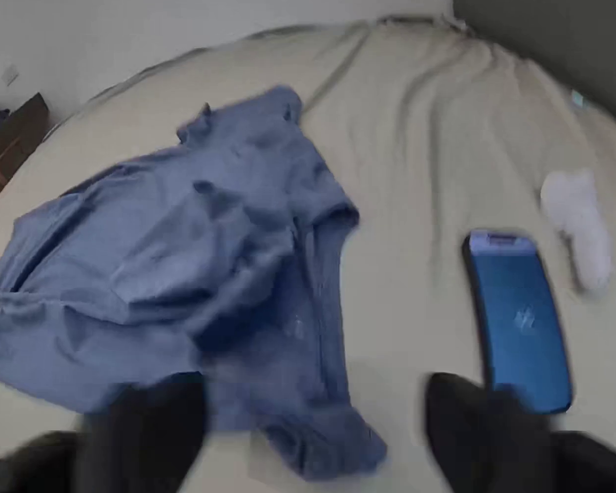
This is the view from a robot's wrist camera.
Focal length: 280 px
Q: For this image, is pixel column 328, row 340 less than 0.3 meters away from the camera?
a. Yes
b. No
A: a.
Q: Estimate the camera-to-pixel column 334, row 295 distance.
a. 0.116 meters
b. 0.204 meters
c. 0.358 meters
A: b.
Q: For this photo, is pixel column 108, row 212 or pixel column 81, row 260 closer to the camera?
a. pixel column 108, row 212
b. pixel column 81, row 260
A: b.
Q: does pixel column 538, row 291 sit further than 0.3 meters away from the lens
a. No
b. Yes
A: a.
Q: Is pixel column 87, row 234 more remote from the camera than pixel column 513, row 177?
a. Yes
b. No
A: a.
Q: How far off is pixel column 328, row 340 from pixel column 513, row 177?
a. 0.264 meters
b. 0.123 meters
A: a.
